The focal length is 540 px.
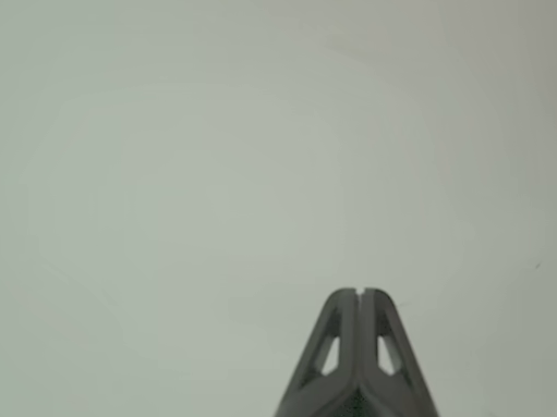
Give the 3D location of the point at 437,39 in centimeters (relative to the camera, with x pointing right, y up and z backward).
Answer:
(16.8, 17.9, -56.8)

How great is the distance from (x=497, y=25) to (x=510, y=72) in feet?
0.170

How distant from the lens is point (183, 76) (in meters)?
0.611

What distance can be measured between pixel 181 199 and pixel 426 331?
14.57 inches

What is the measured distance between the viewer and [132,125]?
0.639 m

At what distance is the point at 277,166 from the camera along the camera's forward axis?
25.26 inches

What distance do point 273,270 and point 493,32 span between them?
382 millimetres

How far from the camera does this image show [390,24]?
0.567 m

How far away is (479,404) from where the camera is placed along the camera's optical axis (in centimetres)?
76.4

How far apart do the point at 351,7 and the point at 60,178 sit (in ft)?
1.254

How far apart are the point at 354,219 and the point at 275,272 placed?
12.7cm

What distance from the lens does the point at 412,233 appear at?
0.660 metres

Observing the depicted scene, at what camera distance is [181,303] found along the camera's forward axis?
0.732m

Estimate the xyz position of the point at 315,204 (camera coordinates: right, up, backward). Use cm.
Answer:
(4.5, 0.5, -65.7)

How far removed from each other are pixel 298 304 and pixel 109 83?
1.124 feet

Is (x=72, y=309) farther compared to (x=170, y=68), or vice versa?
(x=72, y=309)

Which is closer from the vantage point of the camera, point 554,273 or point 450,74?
point 450,74

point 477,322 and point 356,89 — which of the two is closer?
point 356,89

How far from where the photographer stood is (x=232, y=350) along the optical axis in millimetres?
757

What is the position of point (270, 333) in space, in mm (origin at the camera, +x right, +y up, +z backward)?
(-11, -174, -741)

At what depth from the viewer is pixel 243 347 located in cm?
75.4
